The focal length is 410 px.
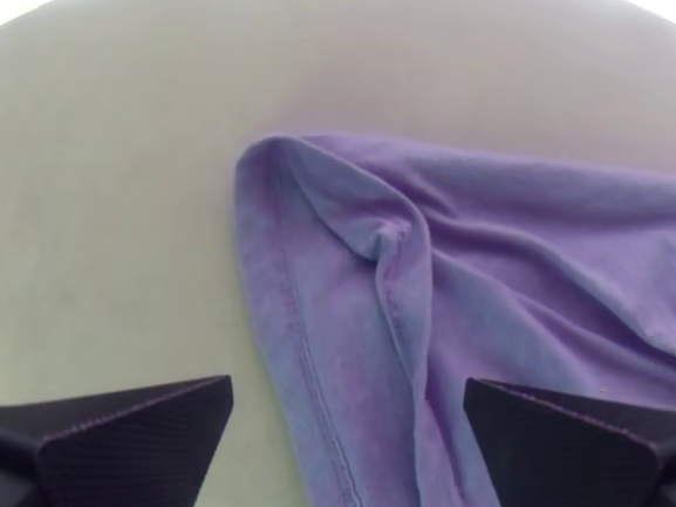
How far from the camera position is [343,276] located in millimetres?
158

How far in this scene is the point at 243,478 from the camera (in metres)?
0.15

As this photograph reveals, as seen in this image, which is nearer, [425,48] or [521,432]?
[521,432]

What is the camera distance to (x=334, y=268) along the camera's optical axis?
160mm

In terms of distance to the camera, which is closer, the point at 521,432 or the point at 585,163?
the point at 521,432

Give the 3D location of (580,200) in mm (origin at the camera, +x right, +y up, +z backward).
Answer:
(114, 27, -166)

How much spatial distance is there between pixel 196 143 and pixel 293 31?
7.6 cm

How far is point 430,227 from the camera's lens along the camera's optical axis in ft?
0.52

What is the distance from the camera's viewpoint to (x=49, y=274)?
0.16 metres

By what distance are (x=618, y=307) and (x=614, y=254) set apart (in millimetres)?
26

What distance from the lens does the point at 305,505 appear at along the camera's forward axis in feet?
0.50

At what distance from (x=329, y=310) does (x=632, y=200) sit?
166mm

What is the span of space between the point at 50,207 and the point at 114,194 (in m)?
0.04

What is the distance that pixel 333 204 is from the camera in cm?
16.3

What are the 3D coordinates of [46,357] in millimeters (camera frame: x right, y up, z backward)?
(-139, -46, -151)

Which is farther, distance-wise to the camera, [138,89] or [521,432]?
[138,89]

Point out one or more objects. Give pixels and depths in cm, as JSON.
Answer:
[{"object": "shirt", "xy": [587, 254], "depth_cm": 16.3}]

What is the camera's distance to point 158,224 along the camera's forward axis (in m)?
0.16
